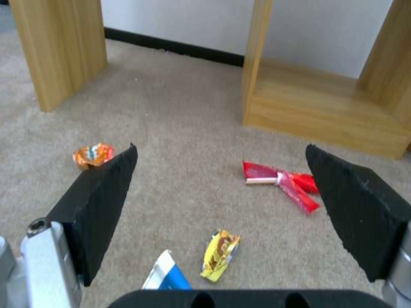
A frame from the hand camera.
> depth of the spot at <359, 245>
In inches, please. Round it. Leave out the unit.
3
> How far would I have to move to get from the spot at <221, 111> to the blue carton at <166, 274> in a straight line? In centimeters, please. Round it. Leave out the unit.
58
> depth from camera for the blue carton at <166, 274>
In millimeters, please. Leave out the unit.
329
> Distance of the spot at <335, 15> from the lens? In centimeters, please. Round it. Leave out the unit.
101
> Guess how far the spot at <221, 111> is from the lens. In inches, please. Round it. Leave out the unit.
33
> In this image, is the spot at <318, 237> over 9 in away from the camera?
Yes.
